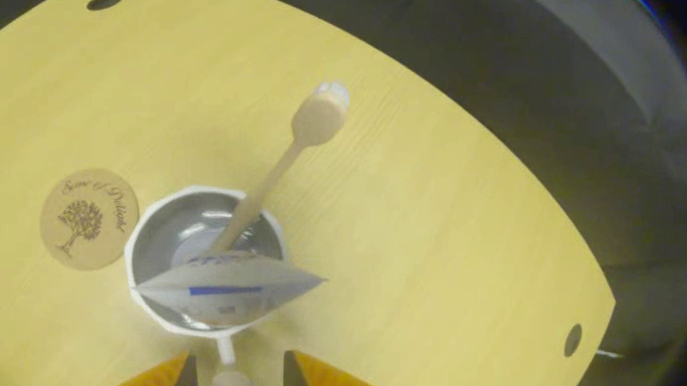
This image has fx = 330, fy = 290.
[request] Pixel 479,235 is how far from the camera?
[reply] roughly 323 mm
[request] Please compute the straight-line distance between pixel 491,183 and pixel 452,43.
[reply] roughly 195 mm
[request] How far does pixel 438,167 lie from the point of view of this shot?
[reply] roughly 336 mm
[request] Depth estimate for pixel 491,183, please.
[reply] roughly 358 mm
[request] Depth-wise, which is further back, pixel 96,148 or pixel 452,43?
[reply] pixel 452,43
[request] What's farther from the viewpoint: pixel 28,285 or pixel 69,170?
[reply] pixel 69,170
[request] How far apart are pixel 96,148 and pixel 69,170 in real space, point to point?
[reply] roughly 35 mm
